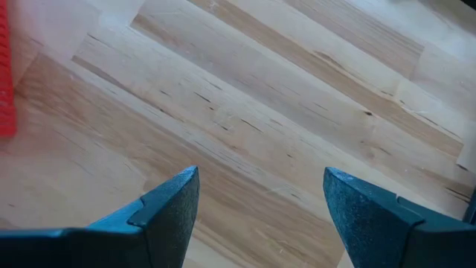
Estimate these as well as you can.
- Moving forward 0.1 m along where it's aimed, does the hand stay short of the red basket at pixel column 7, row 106?
- nope
- In the wrist cam view, is the red basket up or down from where the gripper points, and by how much? I need it in m.
- 0.015 m up
- Lateral shift needed to align the end effector with the red basket? I need it in m.
- 0.176 m left
